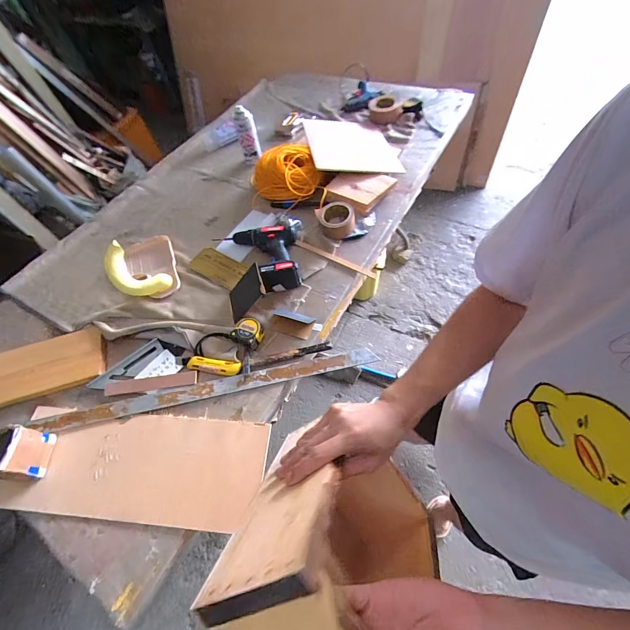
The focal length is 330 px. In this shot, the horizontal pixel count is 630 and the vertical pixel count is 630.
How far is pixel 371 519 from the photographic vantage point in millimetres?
467

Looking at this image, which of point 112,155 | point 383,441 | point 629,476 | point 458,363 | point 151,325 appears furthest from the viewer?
point 112,155

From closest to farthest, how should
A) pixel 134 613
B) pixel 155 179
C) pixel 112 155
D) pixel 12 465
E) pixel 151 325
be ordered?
pixel 134 613 → pixel 12 465 → pixel 151 325 → pixel 155 179 → pixel 112 155

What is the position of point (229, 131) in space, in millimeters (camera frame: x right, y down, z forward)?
(-315, -676, 1200)

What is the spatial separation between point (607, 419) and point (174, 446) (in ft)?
2.282

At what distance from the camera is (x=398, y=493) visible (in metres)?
0.454

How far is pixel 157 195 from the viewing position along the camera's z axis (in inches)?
45.37

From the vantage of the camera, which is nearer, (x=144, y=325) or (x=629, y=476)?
(x=629, y=476)

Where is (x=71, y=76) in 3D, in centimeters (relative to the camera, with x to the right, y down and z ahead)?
(-149.8, -147.0, 200.9)

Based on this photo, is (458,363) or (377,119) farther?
(377,119)

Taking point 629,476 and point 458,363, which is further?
point 458,363

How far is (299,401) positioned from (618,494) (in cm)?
130.2

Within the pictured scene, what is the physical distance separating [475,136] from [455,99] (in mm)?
894

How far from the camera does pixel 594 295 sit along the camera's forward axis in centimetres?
23.5

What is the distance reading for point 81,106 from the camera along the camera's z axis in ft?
6.668

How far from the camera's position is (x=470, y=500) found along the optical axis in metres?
0.485

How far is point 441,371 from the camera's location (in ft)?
1.345

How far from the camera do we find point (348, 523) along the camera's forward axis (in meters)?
0.462

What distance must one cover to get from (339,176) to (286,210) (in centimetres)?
18.7

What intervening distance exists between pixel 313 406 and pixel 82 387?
91.9 cm

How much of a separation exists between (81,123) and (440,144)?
2.210m

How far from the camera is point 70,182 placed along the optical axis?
159.0 cm

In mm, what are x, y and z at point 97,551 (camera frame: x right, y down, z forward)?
(-388, 422, 584)
